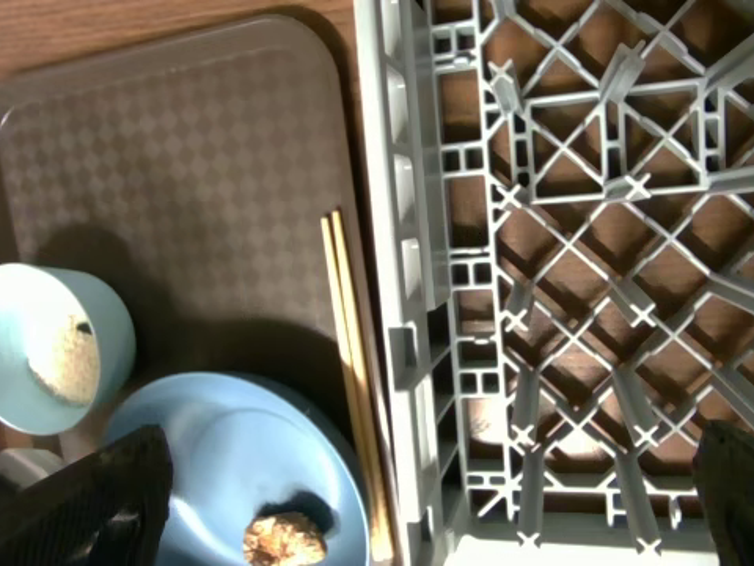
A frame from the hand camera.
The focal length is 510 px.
Prompt: If the light-blue cup were pushed a little toward the left edge of the frame, would it get farther from the centre?
Response: yes

Prompt: If this photo were rotated 180 degrees, would the light-blue cup end up right of centre?
Response: yes

